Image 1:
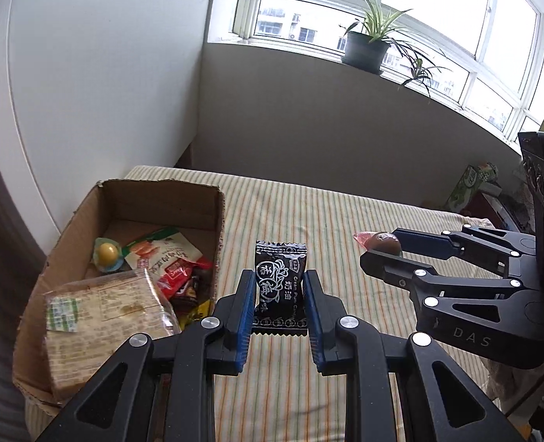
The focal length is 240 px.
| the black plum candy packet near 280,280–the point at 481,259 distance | 0.144 meters |
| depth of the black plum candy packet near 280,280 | 0.119 meters |
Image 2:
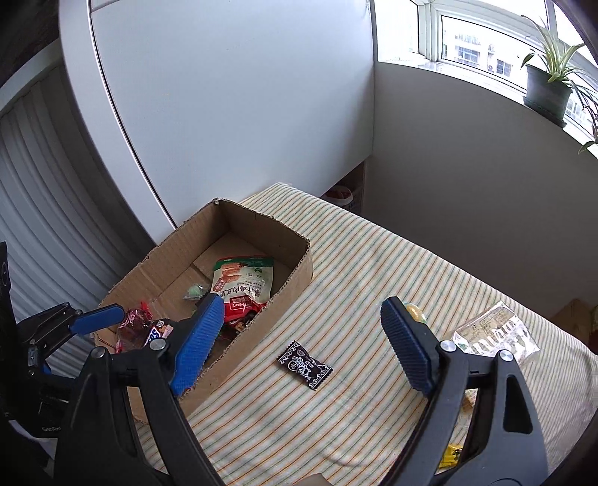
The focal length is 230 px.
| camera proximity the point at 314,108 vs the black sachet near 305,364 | the black sachet near 305,364 |
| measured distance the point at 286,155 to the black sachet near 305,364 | 0.364 meters |
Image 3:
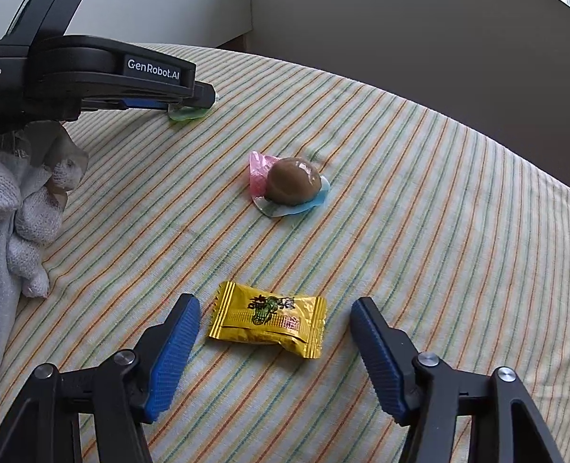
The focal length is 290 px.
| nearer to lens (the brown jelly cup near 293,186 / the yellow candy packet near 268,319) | the yellow candy packet |
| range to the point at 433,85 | 0.524 meters |
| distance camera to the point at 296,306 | 0.116 meters |
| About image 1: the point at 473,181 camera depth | 0.746 meters |
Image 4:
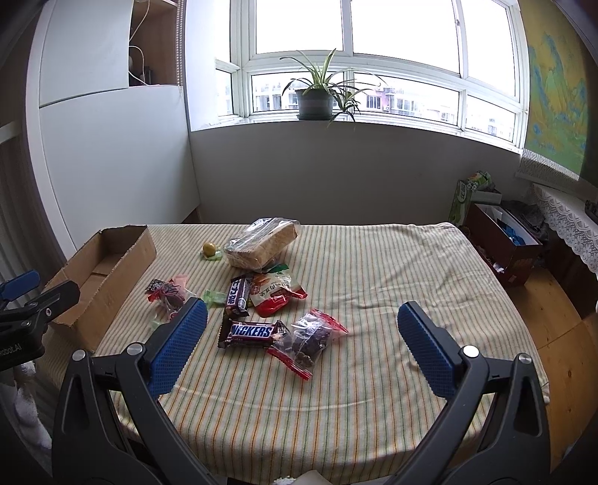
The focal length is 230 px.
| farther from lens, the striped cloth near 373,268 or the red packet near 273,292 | the striped cloth |
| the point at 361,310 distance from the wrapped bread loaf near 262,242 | 0.172 meters |
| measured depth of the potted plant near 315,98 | 0.697 meters |
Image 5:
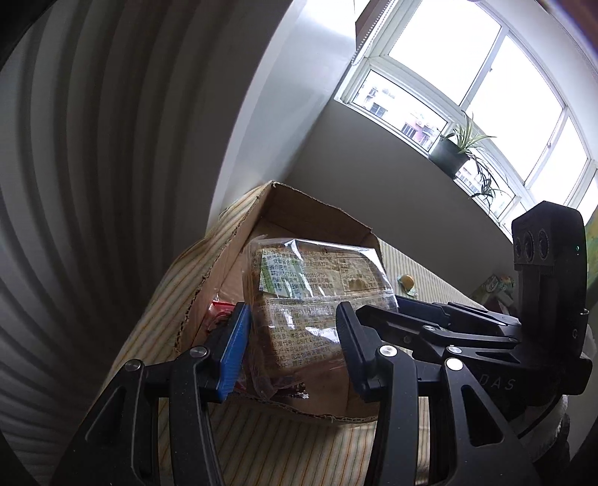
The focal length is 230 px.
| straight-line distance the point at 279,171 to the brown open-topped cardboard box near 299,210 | 0.285 meters |
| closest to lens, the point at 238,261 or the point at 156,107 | the point at 156,107 |
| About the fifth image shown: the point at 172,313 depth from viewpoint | 0.176 meters |
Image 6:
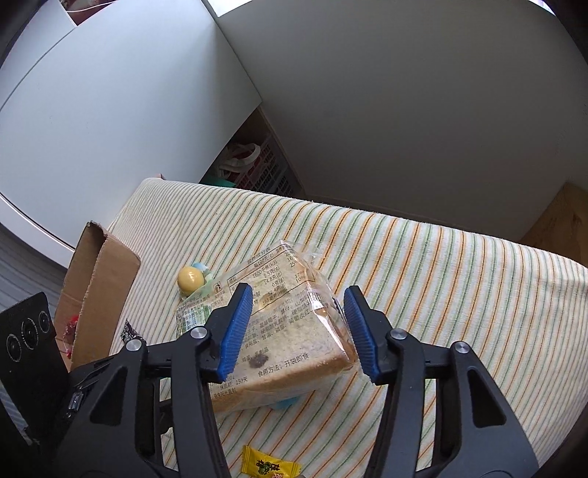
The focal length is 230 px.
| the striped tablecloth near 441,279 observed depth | 0.125 meters |
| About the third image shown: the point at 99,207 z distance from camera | 0.149 meters |
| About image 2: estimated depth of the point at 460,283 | 0.238 meters |
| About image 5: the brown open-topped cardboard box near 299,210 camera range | 0.319 meters |
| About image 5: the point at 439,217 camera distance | 0.790 meters |
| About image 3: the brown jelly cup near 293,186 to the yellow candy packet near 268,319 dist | 0.066 meters |
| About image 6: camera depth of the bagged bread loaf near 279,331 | 0.099 meters |
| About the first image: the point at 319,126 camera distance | 0.727 meters |
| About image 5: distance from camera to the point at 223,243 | 0.256 meters |
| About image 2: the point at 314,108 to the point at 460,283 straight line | 0.408 meters |
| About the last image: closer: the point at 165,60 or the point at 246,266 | the point at 246,266 |
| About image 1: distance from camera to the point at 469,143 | 0.702 meters |
